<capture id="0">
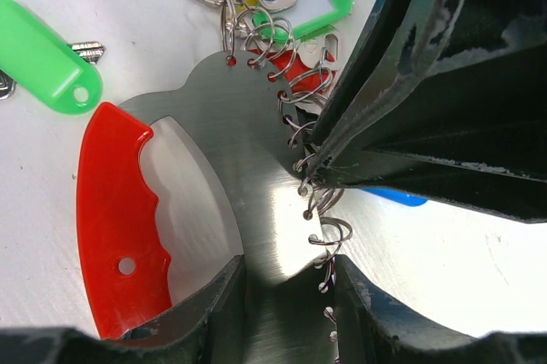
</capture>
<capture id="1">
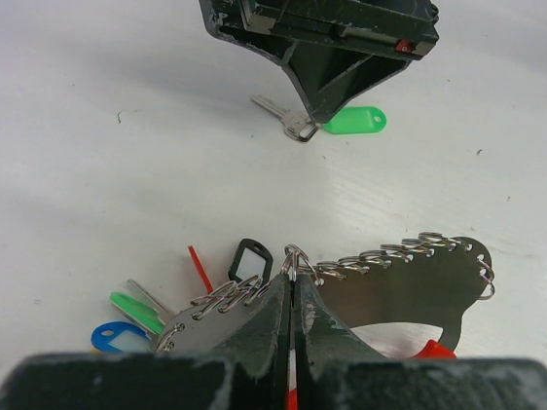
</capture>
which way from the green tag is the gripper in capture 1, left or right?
Right

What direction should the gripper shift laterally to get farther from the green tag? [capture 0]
Right

